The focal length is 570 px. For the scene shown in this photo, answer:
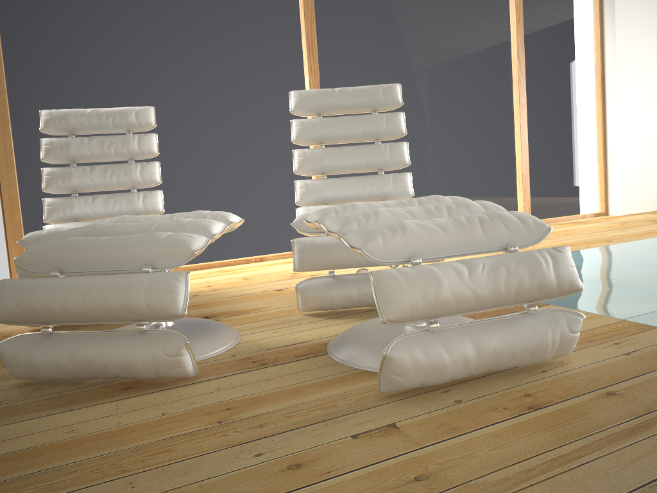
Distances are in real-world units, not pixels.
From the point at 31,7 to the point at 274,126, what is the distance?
153 centimetres

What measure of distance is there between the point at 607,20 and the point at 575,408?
480 centimetres

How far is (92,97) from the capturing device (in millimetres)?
3282

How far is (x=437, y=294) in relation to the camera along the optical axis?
4.20 ft

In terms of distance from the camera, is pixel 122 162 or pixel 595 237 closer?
pixel 122 162

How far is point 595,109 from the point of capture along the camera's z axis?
16.7 ft

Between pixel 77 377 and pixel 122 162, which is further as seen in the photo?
pixel 122 162

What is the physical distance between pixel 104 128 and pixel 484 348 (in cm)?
237

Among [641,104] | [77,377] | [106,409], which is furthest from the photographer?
[641,104]

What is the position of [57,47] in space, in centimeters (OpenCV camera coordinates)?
(-152, -102, 319)

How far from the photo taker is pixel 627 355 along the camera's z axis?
149cm

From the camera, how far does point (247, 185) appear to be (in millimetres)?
3716

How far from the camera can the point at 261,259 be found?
12.3 ft

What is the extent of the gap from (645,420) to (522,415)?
0.23 m

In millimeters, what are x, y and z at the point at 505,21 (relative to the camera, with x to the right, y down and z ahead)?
(1431, -1677, 4588)

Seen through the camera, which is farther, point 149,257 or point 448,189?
point 448,189

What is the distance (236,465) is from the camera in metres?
1.05

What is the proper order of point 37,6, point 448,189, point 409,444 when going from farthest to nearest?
1. point 448,189
2. point 37,6
3. point 409,444

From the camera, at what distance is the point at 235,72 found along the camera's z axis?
3643mm

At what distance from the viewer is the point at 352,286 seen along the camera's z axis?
2.13 metres

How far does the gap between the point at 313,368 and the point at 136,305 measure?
50cm

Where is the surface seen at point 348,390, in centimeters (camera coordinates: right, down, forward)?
(5, 39, 138)

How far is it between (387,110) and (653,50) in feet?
12.0
